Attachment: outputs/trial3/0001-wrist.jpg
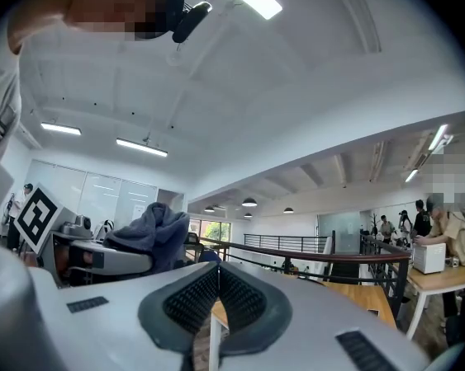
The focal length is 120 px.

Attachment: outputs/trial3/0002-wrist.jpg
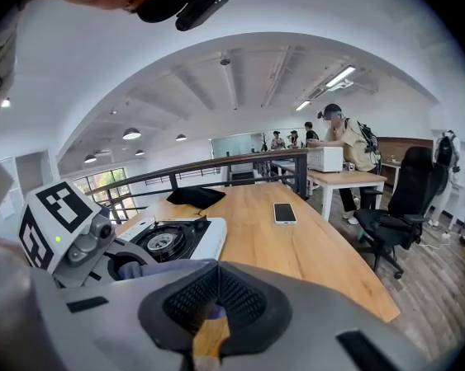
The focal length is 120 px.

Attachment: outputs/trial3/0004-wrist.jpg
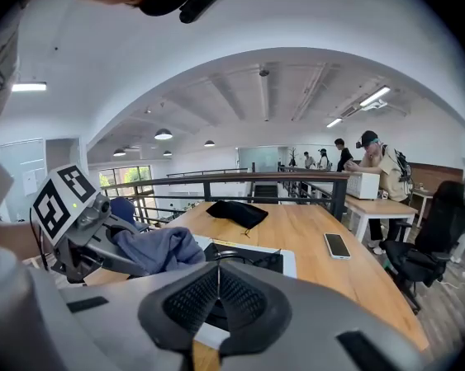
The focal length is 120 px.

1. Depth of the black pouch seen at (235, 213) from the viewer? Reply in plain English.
The estimated depth of the black pouch seen at (235, 213) from the camera is 67cm.
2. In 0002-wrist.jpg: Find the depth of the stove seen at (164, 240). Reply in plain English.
The camera is separated from the stove seen at (164, 240) by 27cm.
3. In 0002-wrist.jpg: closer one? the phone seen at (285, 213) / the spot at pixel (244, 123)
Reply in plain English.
Comparing how far the phone seen at (285, 213) and the spot at pixel (244, 123) are from the camera, the nearer is the phone seen at (285, 213).
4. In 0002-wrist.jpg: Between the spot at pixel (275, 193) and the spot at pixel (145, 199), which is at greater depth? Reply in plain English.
Of the spot at pixel (275, 193) and the spot at pixel (145, 199), the one sitting further away is the spot at pixel (145, 199).
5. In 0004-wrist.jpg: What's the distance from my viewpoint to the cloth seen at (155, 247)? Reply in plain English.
The estimated depth of the cloth seen at (155, 247) from the camera is 12cm.
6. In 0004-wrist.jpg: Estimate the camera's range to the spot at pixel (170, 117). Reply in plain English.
The spot at pixel (170, 117) is at a depth of 423cm.
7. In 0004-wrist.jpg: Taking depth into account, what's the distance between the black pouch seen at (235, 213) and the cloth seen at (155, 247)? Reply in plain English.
The black pouch seen at (235, 213) and the cloth seen at (155, 247) sit about 57cm from each other.
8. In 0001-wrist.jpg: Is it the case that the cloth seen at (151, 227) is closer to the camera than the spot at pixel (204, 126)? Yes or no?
yes
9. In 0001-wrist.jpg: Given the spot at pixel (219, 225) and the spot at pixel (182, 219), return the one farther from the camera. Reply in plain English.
Of the spot at pixel (219, 225) and the spot at pixel (182, 219), the one with the larger depth is the spot at pixel (219, 225).
